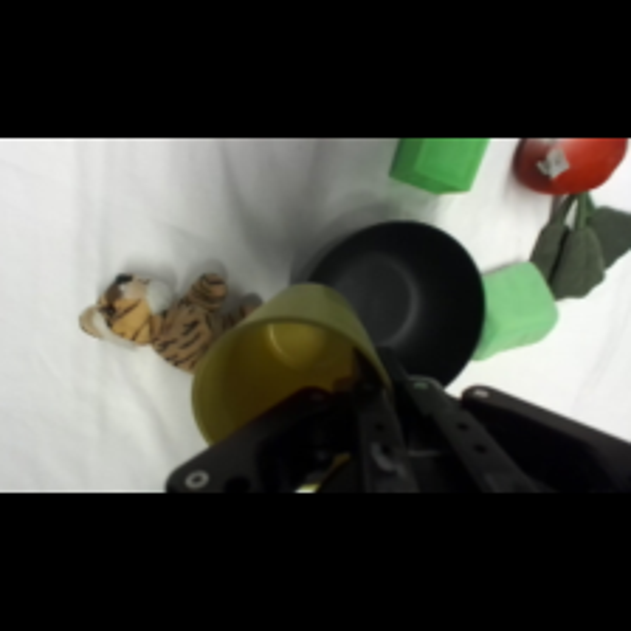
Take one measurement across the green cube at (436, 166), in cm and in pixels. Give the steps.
Physical size ≈ 7.3 cm
Edge pixels: (392, 166), (480, 166)
Size in pixels = 480 − 392 = 88 px
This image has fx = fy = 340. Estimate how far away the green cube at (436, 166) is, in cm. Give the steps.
Depth = focal length × physical size ÷ size in pixels = 340 × 7.3 ÷ 88 = 28.2 cm
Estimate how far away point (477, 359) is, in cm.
36.5
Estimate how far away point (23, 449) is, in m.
0.347
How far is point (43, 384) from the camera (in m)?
0.331
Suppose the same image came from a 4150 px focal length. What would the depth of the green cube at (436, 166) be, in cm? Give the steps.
Depth = focal length × physical size ÷ size in pixels = 4150 × 7.3 ÷ 88 = 344.3 cm
